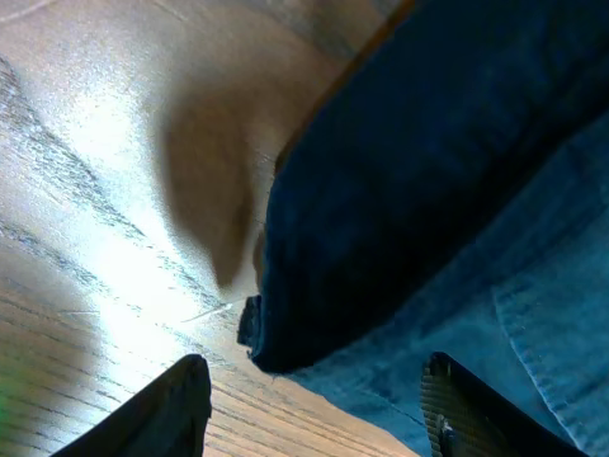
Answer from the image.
left or right from the fingertips to the navy cloth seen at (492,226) - right
forward end effector travel left to the navy cloth - 19 millimetres
vertical error from the tool axis to the navy cloth, wrist view - 29 millimetres up
